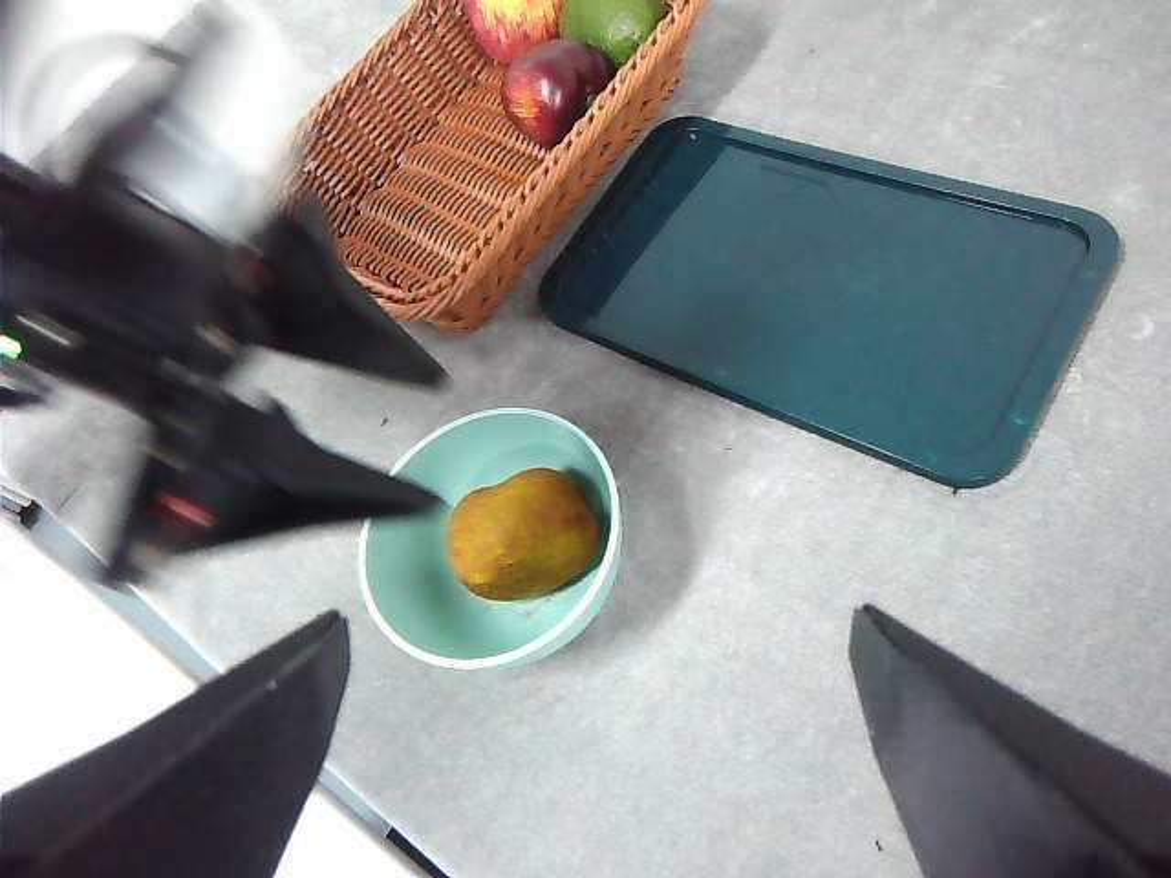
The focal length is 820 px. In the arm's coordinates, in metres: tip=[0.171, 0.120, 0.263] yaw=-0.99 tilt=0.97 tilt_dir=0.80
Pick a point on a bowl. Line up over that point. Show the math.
Bowl: at (412, 586)
Where the gripper would land: (787, 840)
Offset right in the picture ~ -0.149 m
Offset up in the picture ~ 0.100 m
Picture right, in the arm's axes = (cos(yaw), sin(yaw)) = (cos(-0.99), sin(-0.99)) = (0.549, -0.836)
Picture up, in the arm's axes = (-sin(yaw), cos(yaw)) = (0.836, 0.549)
Move = offset right * picture right + offset up * picture up = -0.149 * (0.549, -0.836) + 0.100 * (0.836, 0.549) = (0.002, 0.179) m
Goal = tip + move = (0.171, 0.120) + (0.002, 0.179) = (0.173, 0.299) m
Length of the move = sqrt(0.002**2 + 0.179**2) = 0.179 m
Lined up before moving (within 0.02 m)? 0.179 >= 0.02, so no
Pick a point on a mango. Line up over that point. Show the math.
Mango: at (526, 533)
Where the gripper would land: (787, 840)
Offset right in the picture ~ -0.093 m
Offset up in the picture ~ 0.116 m
Picture right, in the arm's axes = (cos(yaw), sin(yaw)) = (cos(-0.99), sin(-0.99)) = (0.549, -0.836)
Picture up, in the arm's axes = (-sin(yaw), cos(yaw)) = (0.836, 0.549)
Move = offset right * picture right + offset up * picture up = -0.093 * (0.549, -0.836) + 0.116 * (0.836, 0.549) = (0.046, 0.141) m
Goal = tip + move = (0.171, 0.120) + (0.046, 0.141) = (0.217, 0.261) m
Length of the move = sqrt(0.046**2 + 0.141**2) = 0.148 m
Lined up before moving (within 0.02 m)? 0.148 >= 0.02, so no
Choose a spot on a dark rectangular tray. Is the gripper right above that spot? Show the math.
Dark rectangular tray: at (842, 291)
Where the gripper would land: (787, 840)
Offset right in the picture ~ 0.058 m
Offset up in the picture ~ 0.253 m
Picture right, in the arm's axes = (cos(yaw), sin(yaw)) = (cos(-0.99), sin(-0.99)) = (0.549, -0.836)
Picture up, in the arm's axes = (-sin(yaw), cos(yaw)) = (0.836, 0.549)
Move = offset right * picture right + offset up * picture up = 0.058 * (0.549, -0.836) + 0.253 * (0.836, 0.549) = (0.243, 0.090) m
Goal = tip + move = (0.171, 0.120) + (0.243, 0.090) = (0.414, 0.210) m
Length of the move = sqrt(0.243**2 + 0.090**2) = 0.259 m
Lined up (within 0.02 m)? 0.259 >= 0.02, so no
